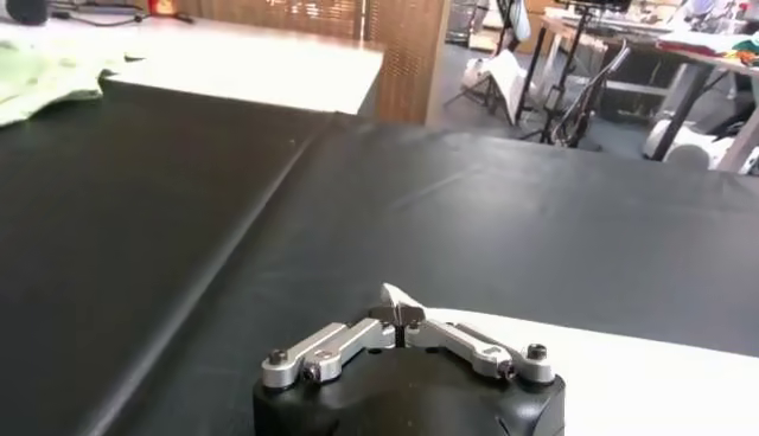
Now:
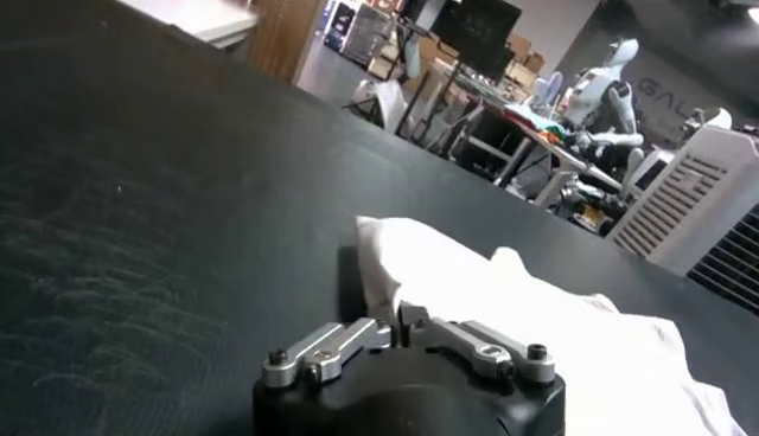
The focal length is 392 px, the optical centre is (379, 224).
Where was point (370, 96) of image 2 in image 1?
[483, 75]
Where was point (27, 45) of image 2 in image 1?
[258, 200]
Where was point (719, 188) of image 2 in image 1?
out of view
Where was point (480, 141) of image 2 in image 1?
[622, 83]
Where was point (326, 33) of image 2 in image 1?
hidden
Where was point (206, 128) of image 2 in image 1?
[424, 233]
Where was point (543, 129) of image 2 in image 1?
[729, 51]
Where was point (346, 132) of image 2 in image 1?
[538, 170]
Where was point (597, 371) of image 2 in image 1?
out of view
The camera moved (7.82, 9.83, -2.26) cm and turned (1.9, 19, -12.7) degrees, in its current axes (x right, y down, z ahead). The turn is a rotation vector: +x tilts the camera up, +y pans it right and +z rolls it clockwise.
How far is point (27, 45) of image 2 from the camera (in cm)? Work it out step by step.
Same point in image 1: (258, 200)
Lens distortion: small
Without the rotation = (258, 200) rotated by (-1.9, -19, 12.7) degrees = (103, 163)
Parallax in y = 163 - 45 = 118 px
Pixels from centre = 163 - 224 = -61 px
Depth = (focal length * move down - pixels from centre * move ahead) / parallax = (392 * 9.83 - (-61) * (-2.26)) / 118 = (3853.36 - 137.86) / 118 = 3715.5 / 118 = 31.5 cm
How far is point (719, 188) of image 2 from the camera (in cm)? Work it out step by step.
Same point in image 1: out of view, so can't triangulate
Depth ≈ 122.6 cm
